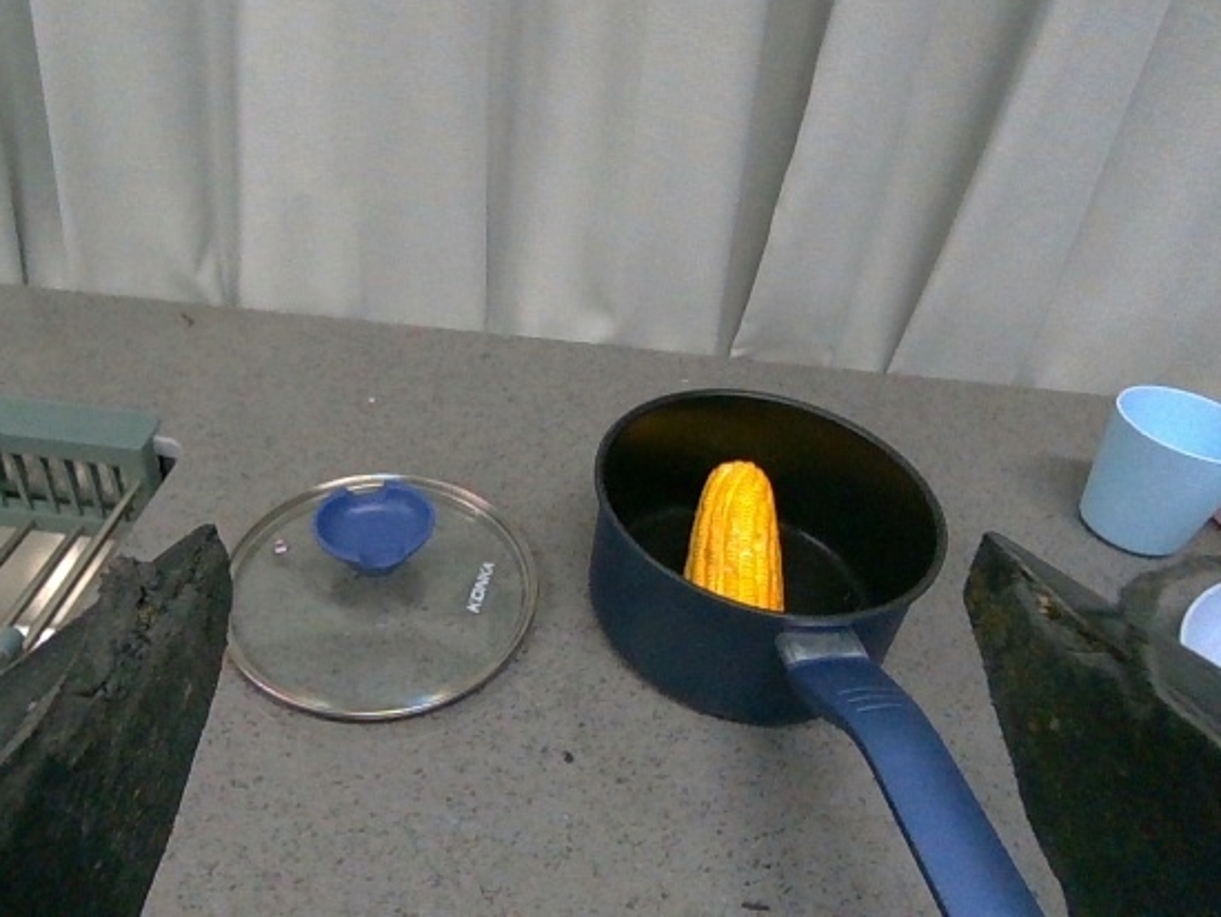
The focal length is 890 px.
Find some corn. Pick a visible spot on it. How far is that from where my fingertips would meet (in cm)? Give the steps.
Where the fingertips would meet: at (599, 559), depth ≈ 10.2 cm
Corn: at (735, 545), depth ≈ 43.2 cm
Forward = object depth - fingertip depth = 43.2 - 10.2 = 33.0 cm
Right of the fingertips ≈ 10.0 cm
Down from the fingertips ≈ 5.3 cm
Distance = sqrt(forward^2 + right^2 + down^2) = sqrt(33.0^2 + 10.0^2 + 5.3^2) = 34.9 cm
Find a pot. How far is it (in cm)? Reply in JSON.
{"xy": [858, 516], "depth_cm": 49.1}
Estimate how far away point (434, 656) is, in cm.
44.7
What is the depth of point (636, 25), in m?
0.589
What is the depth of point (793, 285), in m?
0.667
